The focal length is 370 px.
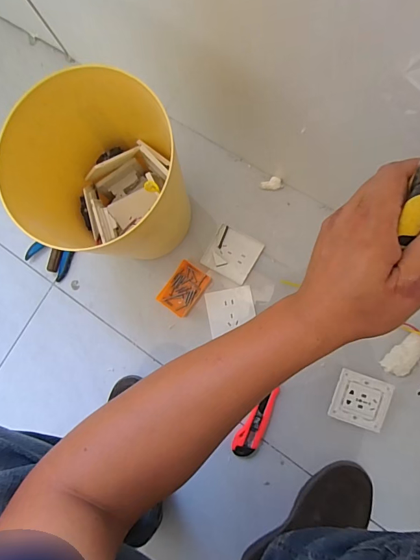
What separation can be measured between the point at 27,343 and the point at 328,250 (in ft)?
2.192

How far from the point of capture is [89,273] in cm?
72.5

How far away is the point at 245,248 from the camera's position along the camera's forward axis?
2.240 ft

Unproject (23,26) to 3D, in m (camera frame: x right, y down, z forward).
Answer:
(-0.407, -0.552, 0.781)

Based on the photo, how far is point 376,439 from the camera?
640mm

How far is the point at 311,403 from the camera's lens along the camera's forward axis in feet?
2.152

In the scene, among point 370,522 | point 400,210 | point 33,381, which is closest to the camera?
point 400,210

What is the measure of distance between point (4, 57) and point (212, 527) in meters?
1.042

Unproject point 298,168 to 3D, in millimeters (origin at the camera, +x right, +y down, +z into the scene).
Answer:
(161, -205, 692)

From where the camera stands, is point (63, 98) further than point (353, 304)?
Yes

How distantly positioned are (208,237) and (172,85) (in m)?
0.282

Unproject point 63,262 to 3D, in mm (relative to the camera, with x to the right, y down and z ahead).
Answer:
(-298, -35, 723)

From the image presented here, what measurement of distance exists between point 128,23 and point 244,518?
87.0cm

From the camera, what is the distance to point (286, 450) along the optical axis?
0.652 m

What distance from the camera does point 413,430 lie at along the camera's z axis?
0.638 meters

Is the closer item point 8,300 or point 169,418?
point 169,418

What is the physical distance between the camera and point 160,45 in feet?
2.096

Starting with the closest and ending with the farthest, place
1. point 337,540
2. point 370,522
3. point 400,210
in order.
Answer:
1. point 400,210
2. point 337,540
3. point 370,522

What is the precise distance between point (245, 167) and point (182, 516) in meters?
0.649

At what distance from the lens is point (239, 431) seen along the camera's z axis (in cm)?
64.9

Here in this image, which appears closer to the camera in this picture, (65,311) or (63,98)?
(63,98)

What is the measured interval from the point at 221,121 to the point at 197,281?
0.306 metres

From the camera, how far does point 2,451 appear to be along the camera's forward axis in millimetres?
296
